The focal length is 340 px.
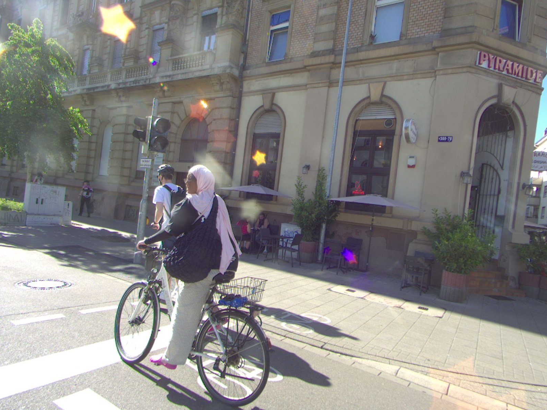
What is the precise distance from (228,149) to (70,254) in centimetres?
680

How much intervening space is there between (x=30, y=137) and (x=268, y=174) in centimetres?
869

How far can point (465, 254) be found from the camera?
713cm

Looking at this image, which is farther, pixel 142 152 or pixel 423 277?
pixel 142 152

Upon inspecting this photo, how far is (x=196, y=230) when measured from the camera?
274 cm

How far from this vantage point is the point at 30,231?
1099 centimetres

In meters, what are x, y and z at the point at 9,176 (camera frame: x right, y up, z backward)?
(-18.60, 1.90, -24.84)

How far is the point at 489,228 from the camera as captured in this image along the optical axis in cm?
976

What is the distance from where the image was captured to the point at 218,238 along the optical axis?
259cm

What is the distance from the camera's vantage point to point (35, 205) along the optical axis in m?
12.4

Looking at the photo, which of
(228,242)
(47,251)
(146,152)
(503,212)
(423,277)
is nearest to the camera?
(228,242)

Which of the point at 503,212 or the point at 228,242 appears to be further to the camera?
the point at 503,212

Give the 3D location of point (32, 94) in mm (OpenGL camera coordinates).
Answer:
(-8824, 3910, -12969)

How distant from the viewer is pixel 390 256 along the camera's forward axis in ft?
31.4

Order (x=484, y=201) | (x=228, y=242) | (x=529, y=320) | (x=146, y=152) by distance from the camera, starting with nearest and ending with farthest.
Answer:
(x=228, y=242), (x=529, y=320), (x=484, y=201), (x=146, y=152)

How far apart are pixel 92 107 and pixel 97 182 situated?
4033 millimetres

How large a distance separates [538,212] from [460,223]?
162 ft

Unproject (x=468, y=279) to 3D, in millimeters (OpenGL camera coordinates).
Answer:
(4379, -1602, -7320)

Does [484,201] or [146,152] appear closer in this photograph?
[484,201]

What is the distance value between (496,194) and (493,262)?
75.2 inches

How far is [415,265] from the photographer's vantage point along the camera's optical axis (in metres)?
7.44

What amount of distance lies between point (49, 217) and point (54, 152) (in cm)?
231

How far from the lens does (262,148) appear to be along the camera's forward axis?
1403 cm
